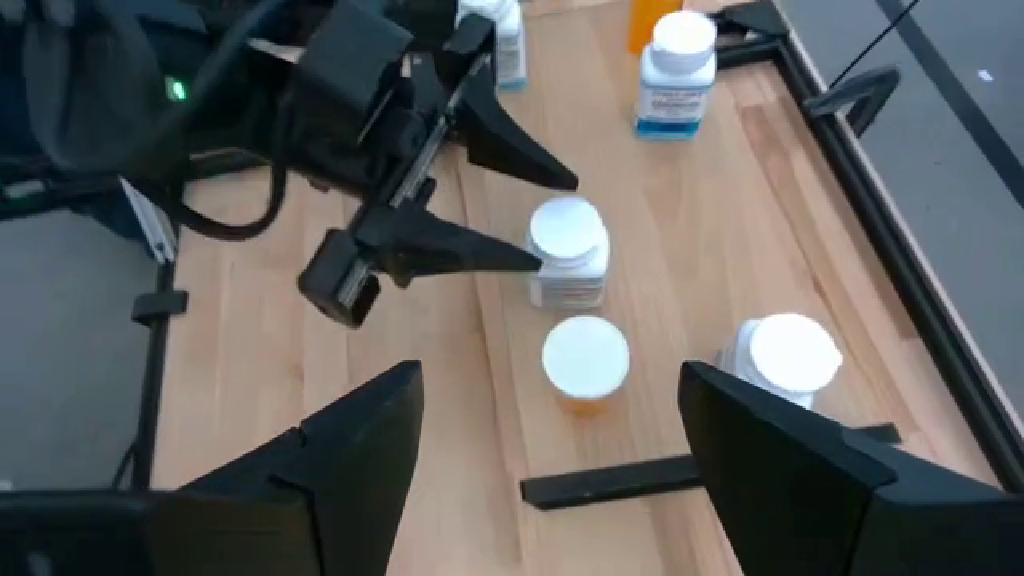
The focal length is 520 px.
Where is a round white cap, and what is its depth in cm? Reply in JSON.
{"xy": [584, 354], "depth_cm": 27.2}
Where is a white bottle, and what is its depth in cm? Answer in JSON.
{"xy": [677, 61], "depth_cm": 33.4}
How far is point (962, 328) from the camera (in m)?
0.450
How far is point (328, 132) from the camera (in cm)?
24.7
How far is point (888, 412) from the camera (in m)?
0.441
